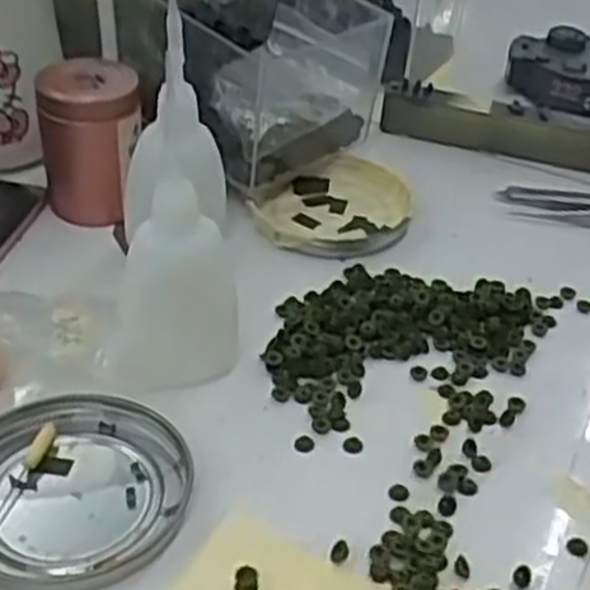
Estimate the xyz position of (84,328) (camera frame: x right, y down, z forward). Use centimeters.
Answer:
(-8.0, 1.3, 36.7)

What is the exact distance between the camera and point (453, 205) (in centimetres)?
48.1

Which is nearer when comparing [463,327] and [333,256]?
[463,327]

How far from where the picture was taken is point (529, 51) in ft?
1.929

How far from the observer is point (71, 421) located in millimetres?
348

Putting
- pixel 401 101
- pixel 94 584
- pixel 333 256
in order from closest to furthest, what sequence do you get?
1. pixel 94 584
2. pixel 333 256
3. pixel 401 101

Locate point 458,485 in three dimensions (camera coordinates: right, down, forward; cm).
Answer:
(5.8, 6.8, 33.4)

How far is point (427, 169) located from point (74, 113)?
0.186 metres

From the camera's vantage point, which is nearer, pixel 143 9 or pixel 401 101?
pixel 143 9

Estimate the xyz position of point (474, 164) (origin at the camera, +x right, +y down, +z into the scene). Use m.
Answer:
(0.100, -0.072, 0.524)

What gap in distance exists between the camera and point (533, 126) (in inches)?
20.04

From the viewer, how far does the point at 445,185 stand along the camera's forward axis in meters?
0.493

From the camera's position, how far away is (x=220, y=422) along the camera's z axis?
35.6 cm

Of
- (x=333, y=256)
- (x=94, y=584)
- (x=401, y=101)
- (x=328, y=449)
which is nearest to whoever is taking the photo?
(x=94, y=584)

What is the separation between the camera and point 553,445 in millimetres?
354

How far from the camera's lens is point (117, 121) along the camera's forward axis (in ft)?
1.396

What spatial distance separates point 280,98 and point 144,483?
0.230 meters

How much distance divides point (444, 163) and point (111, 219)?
0.602 ft

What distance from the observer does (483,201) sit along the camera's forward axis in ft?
1.602

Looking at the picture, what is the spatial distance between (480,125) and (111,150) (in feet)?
0.673

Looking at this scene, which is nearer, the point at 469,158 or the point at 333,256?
the point at 333,256

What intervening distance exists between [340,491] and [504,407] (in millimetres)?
78

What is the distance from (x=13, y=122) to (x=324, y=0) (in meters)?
0.166
